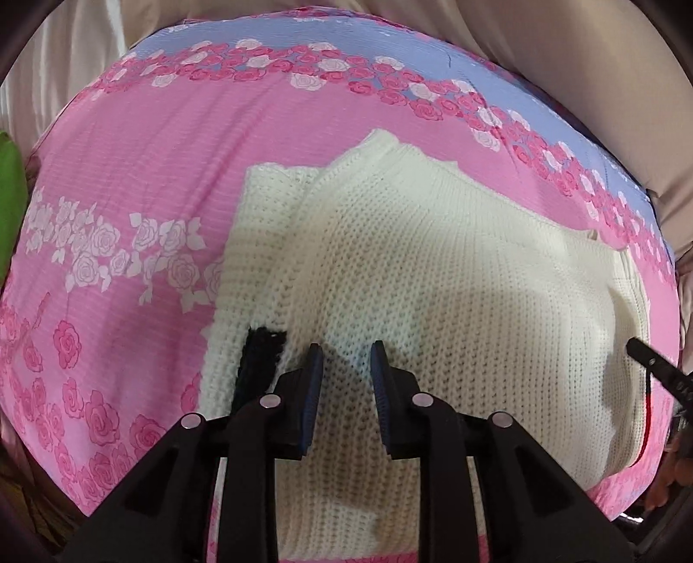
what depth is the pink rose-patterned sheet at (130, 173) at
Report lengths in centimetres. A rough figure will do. Roughly 15 centimetres.
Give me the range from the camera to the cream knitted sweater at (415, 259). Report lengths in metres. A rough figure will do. It's about 0.14 metres away.
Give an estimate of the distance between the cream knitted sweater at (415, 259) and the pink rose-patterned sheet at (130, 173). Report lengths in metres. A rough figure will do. I'd say 0.22 metres.
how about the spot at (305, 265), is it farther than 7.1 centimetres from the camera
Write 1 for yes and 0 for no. 1
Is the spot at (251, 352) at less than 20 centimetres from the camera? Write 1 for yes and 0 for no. 1
